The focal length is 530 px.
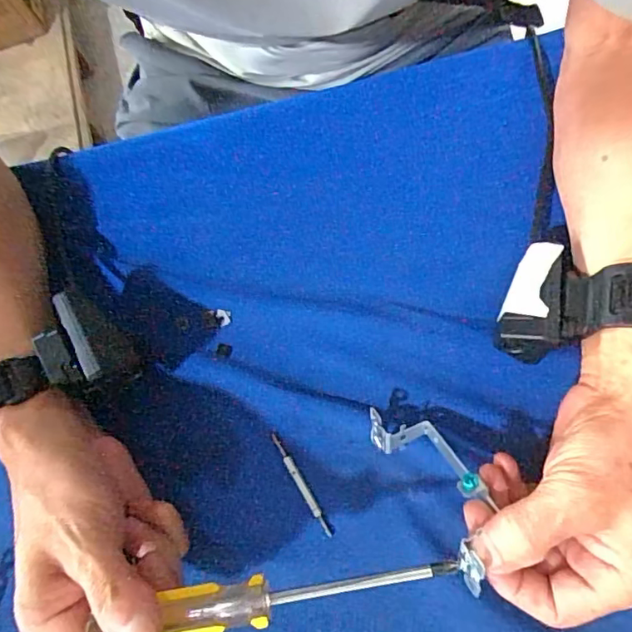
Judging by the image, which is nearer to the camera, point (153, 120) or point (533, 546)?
point (533, 546)

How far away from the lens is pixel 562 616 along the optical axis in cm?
24.4

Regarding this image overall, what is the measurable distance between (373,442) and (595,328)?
143 millimetres

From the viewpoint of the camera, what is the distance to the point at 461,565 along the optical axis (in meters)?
0.25

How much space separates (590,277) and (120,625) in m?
0.29

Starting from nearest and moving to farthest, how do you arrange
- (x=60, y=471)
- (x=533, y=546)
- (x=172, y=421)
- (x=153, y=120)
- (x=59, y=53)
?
(x=533, y=546) < (x=60, y=471) < (x=172, y=421) < (x=153, y=120) < (x=59, y=53)

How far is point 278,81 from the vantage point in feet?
1.68

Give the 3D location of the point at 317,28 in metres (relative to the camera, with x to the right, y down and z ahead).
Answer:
(0.001, -0.194, 0.356)

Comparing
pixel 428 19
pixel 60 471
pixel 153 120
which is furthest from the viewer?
pixel 153 120

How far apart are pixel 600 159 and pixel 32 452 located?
0.36 m

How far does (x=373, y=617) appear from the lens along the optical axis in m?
0.31

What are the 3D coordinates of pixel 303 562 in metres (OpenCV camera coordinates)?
(-0.007, 0.147, 0.314)

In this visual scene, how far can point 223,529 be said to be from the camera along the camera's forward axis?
0.32 metres

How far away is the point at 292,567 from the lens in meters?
0.31

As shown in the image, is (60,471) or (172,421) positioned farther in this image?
(172,421)

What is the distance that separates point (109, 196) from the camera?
0.41 m

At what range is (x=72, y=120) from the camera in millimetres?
1205

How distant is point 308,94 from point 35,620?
0.46 meters

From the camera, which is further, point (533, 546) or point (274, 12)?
point (274, 12)

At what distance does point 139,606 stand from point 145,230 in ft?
0.89

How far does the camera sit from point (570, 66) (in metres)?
0.34

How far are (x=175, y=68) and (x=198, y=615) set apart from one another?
48.2cm

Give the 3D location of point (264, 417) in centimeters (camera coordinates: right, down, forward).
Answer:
(-3.4, 6.5, 34.2)
